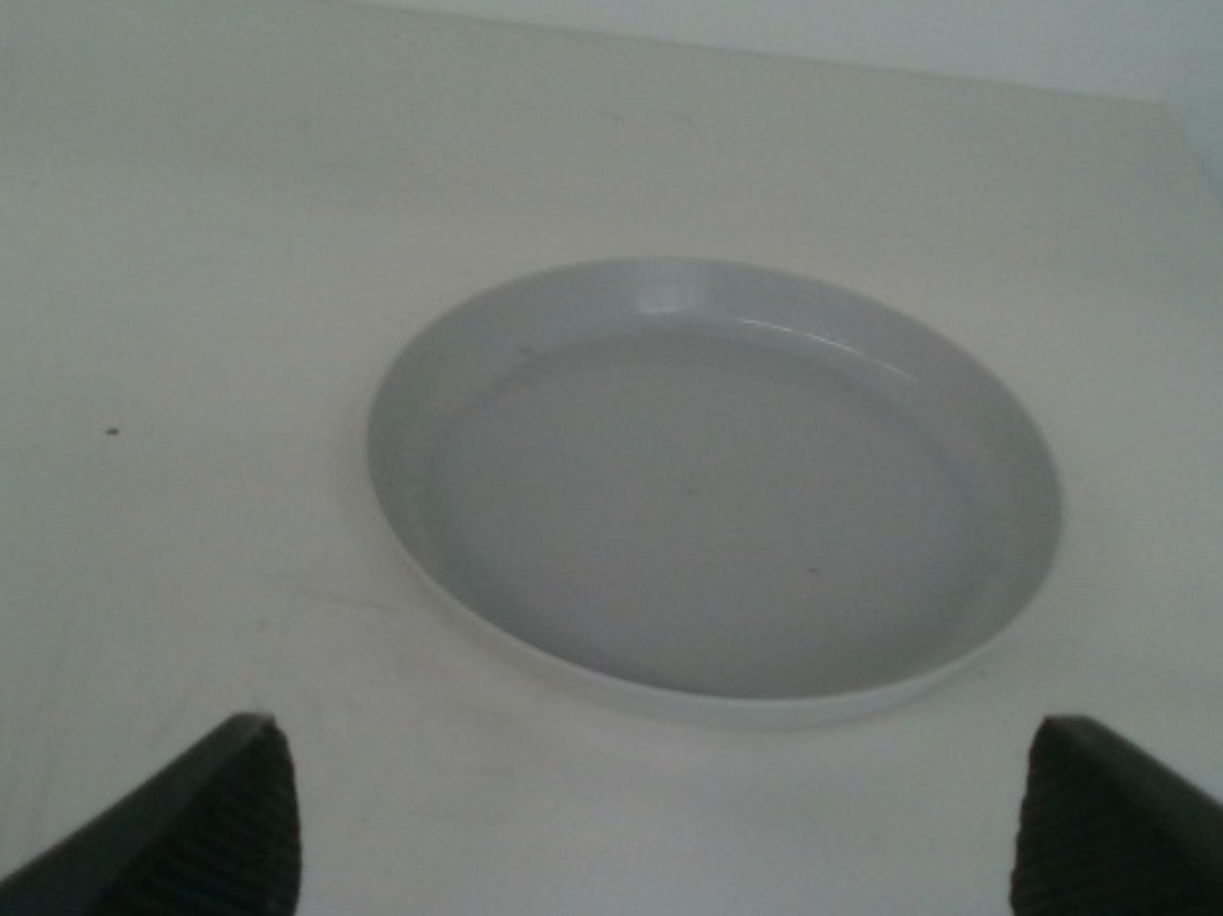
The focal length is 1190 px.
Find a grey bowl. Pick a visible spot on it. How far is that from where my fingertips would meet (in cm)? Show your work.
Where the fingertips would meet: at (659, 805), depth ≈ 11.9 cm
Grey bowl: at (716, 477), depth ≈ 33.1 cm
Forward = object depth - fingertip depth = 33.1 - 11.9 = 21.2 cm
Right of the fingertips ≈ 2.9 cm
Down from the fingertips ≈ -3.3 cm
Total distance = √(forward² + right² + down²) = √(21.2² + 2.9² + (-3.3)²) = 21.7 cm
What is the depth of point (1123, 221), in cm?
47.3
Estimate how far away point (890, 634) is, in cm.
28.8
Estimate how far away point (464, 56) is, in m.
0.561
